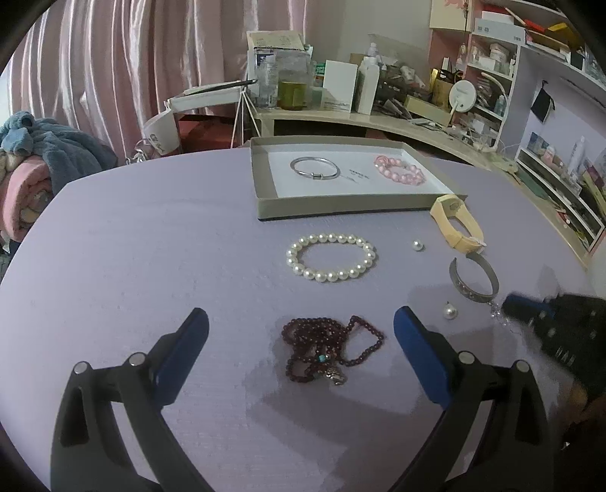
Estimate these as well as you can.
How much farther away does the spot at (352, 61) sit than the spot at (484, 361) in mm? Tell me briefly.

686 millimeters farther.

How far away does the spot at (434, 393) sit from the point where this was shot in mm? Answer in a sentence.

I'd say 62 millimeters.

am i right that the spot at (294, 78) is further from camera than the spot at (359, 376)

yep

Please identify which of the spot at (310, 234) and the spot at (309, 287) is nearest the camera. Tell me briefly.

Going with the spot at (309, 287).

